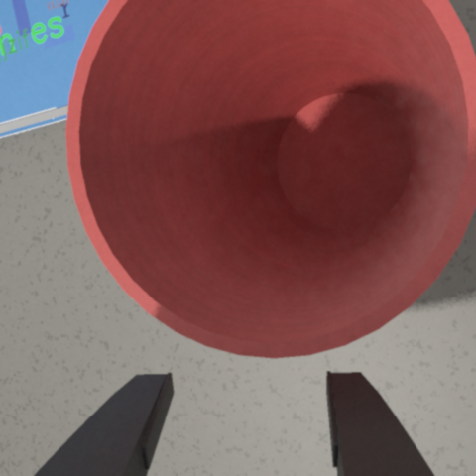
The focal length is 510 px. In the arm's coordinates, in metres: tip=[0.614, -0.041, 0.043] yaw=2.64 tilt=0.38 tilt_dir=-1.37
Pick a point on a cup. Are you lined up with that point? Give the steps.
Cup: at (277, 162)
Going straight down, the gripper lands at: (322, 299)
Offset right in the image ≈ -0.016 m
Offset up in the image ≈ 0.053 m
Image right, in the arm's axes = (cos(yaw), sin(yaw)) = (cos(2.64), sin(2.64)) = (-0.877, 0.481)
Image up, in the arm's axes = (-sin(yaw), cos(yaw)) = (-0.481, -0.877)
Move = offset right × image right + offset up × image up = -0.016 × (-0.877, 0.481) + 0.053 × (-0.481, -0.877) = (-0.011, -0.054) m
Goal = tip + move = (0.614, -0.041) + (-0.011, -0.054) = (0.603, -0.095) m
Distance to move = √((-0.011)² + (-0.054)²) = 0.055 m
Lined up (within 0.02 m)? 0.055 ≥ 0.02, so no
